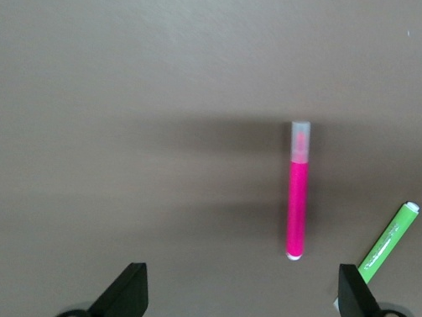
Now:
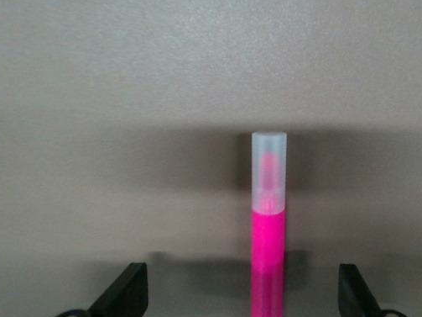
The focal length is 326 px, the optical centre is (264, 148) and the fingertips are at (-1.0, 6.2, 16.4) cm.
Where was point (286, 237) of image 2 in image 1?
[308, 176]
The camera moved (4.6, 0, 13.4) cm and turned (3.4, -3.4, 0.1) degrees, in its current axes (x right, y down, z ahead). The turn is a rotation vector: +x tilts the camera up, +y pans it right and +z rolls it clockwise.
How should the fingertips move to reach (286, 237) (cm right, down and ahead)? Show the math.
Same point in image 1: (308, 176)
Lens distortion: small
With the camera's turn undone = (308, 176) rotated by (-3.4, 3.4, -0.1) degrees = (328, 196)
Parallax in x = 328 - 286 = 42 px
Pixels from centre = 328 - 264 = 64 px
Depth = (focal length · move right - pixels from centre · move ahead) / parallax = (326 · 4.6 - 64 · 13.4) / 42 = (1499.6 - 857.6) / 42 = 642 / 42 = 15.3 cm
Right of the camera = (x - centre x) · depth / focal length = (286 - 264) · 15.3 / 326 = 1.0 cm
Down from the camera = (y - centre y) · depth / focal length = (237 - 148) · 15.3 / 326 = 4.2 cm
From the fingertips = (right, down, depth) - fingertips = (1.0, 4.2, 15.3) - (-1.0, 6.2, 16.4) = (2.0, -2.0, -1.1) cm
If I closed now, would that point be between the fingertips? no
